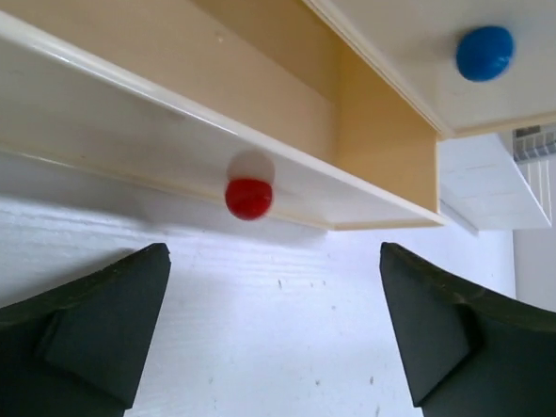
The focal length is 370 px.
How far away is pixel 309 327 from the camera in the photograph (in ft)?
0.757

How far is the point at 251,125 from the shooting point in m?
0.203

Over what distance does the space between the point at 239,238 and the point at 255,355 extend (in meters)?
0.063

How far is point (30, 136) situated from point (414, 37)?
0.132 meters

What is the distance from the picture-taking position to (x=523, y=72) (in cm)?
14.7

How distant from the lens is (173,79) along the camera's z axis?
0.557 feet

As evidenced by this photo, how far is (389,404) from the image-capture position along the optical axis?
0.294 m

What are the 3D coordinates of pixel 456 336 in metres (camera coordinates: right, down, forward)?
(0.040, 0.028, 0.080)

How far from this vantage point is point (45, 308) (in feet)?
0.271

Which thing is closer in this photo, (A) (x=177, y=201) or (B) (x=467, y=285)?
(B) (x=467, y=285)

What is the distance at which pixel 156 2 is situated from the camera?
0.162m

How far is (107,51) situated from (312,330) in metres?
0.187

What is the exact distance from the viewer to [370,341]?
0.282 m

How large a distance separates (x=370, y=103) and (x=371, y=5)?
12.8cm

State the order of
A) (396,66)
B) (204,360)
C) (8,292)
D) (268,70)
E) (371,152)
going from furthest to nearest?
(371,152) → (268,70) → (204,360) → (396,66) → (8,292)

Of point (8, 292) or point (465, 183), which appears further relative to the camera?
point (465, 183)

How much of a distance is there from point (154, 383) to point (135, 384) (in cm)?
4.1

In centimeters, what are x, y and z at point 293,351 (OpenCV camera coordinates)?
(0.9, 8.5, 21.7)

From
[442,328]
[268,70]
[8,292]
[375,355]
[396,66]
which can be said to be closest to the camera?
[442,328]

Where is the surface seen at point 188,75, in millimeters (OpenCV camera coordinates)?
(-42, -63, 175)

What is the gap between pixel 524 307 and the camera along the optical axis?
0.259 feet

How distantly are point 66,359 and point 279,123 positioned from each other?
167 millimetres

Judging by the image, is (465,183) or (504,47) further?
(465,183)
